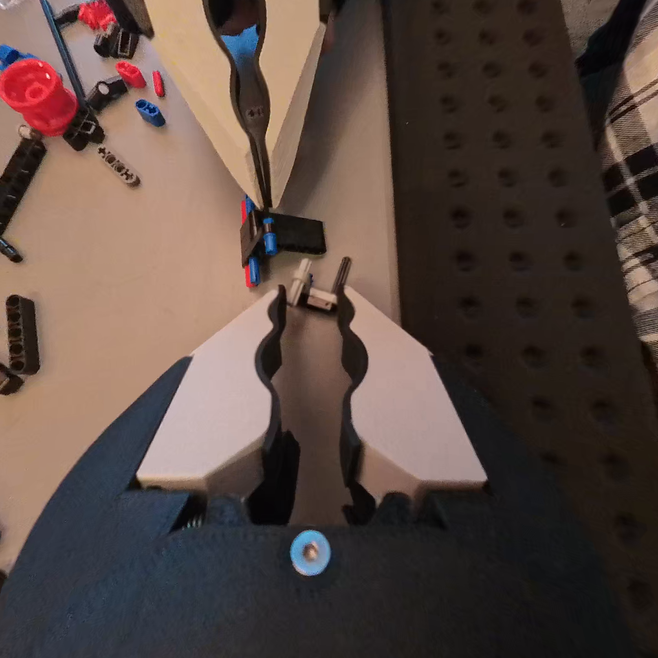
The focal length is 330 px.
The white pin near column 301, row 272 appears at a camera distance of 156 mm.
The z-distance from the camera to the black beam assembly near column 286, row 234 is 156 mm.
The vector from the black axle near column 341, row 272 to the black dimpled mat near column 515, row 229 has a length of 81 mm.
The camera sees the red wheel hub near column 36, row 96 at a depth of 171 mm.
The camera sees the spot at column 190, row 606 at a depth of 44 mm.
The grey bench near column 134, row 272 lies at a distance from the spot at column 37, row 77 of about 124 mm.
